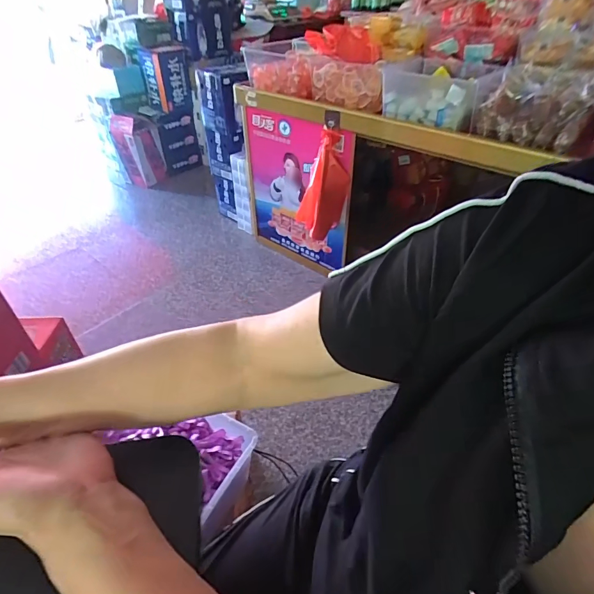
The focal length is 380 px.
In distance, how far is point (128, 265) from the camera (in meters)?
1.907

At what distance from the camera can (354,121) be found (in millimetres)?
1295

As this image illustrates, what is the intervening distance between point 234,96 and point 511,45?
1106 millimetres

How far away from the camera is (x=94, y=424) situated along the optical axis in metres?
0.305

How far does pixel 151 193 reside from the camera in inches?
105.35

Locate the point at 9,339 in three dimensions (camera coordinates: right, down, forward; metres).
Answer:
(-0.426, 0.063, 0.567)

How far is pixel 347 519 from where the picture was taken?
41.0 cm

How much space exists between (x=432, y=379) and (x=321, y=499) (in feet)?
1.155

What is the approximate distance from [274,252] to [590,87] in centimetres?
138.6

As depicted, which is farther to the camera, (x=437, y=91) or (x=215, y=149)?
(x=215, y=149)

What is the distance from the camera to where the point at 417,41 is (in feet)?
5.265

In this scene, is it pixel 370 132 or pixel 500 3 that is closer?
pixel 370 132

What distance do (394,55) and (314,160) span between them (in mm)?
578

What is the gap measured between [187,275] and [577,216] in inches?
71.49

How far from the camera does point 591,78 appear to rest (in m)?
1.078

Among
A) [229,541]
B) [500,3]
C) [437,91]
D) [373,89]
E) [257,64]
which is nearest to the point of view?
[229,541]

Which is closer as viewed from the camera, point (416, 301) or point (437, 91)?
point (416, 301)

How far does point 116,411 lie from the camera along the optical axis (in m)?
0.308

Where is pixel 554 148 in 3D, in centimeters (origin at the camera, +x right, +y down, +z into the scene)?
(71.3, -41.2, 106.0)

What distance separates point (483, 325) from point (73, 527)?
0.863ft

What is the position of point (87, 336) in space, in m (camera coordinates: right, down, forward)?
(-0.849, 0.161, 1.553)

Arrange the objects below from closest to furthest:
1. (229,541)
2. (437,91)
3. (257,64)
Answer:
(229,541)
(437,91)
(257,64)

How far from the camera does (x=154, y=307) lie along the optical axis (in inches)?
66.43
